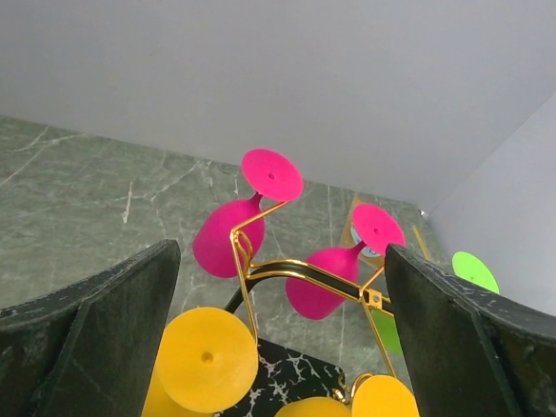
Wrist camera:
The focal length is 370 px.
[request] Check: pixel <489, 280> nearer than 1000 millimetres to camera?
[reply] Yes.
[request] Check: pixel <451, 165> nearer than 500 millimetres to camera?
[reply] No.
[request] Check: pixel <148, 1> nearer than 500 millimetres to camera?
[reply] No.
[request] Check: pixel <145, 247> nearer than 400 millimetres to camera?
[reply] No.
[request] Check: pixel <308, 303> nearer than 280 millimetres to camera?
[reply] No.
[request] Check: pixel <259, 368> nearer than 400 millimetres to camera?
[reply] No.
